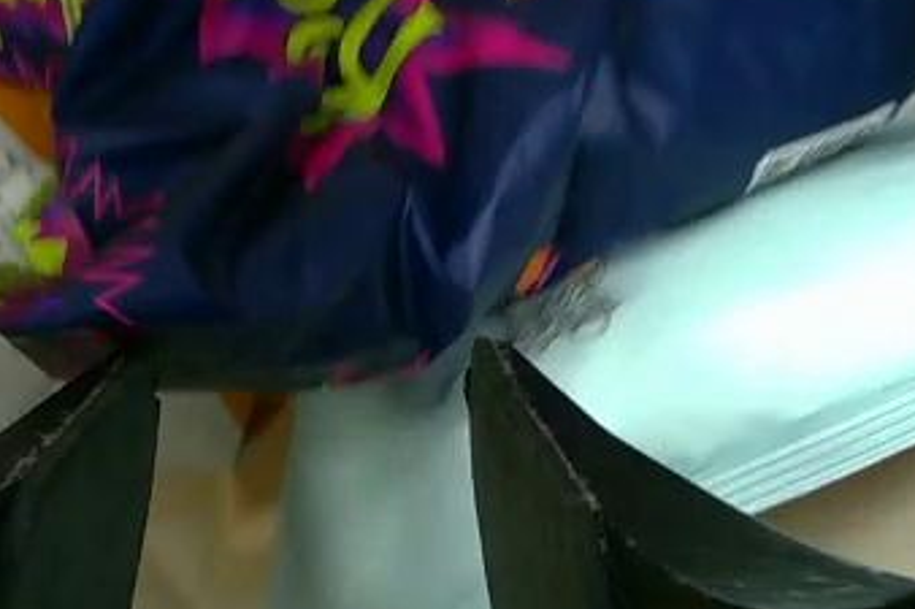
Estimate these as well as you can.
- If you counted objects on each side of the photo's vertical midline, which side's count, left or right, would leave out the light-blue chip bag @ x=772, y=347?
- Left
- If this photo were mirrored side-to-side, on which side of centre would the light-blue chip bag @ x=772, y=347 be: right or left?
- Left
